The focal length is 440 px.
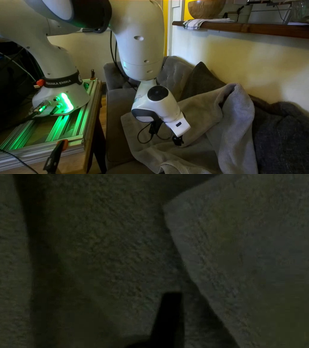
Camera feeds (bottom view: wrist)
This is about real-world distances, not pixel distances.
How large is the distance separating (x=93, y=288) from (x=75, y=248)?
2.2 cm

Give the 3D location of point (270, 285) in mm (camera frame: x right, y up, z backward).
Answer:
(58, -12, -214)

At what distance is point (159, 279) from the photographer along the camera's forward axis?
0.723ft

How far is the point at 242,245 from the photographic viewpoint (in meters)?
0.209

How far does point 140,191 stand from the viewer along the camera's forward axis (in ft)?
0.702

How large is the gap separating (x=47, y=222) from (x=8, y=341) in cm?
5.7

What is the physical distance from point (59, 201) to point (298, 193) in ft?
0.371

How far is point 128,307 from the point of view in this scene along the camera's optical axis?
0.734 feet

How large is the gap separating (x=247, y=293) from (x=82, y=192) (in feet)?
0.302

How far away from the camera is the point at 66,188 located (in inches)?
8.22

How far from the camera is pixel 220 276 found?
8.24 inches

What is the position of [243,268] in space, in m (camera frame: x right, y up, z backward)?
(0.044, -0.004, -0.212)

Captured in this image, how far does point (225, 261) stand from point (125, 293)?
5.2 centimetres

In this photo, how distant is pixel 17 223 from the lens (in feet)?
0.606

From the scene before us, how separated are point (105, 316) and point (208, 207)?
0.077 m

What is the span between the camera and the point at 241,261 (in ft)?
0.691

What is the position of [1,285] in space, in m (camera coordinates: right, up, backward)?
(-0.061, -0.010, -0.191)

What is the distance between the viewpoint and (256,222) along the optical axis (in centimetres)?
20.7
